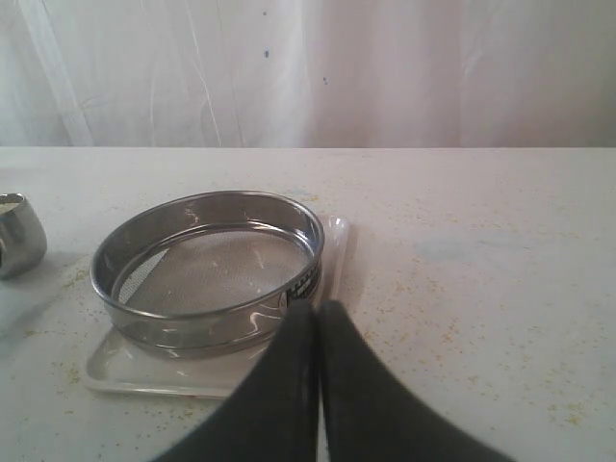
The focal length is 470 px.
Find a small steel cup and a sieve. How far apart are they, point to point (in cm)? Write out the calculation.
Small steel cup: at (22, 233), depth ≈ 50.9 cm
Sieve: at (199, 276), depth ≈ 47.8 cm
Offset in the image plane ≈ 19.9 cm
Depth offset = 50.9 − 47.8 = 3.1 cm
Total distance = √(offset in the image plane² + depth offset²) = √(19.9² + 3.1²) = 20.1 cm
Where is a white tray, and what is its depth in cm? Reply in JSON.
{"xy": [114, 366], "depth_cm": 37.8}
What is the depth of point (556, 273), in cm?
42.4
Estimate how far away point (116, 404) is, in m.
0.345
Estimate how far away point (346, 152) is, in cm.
75.6
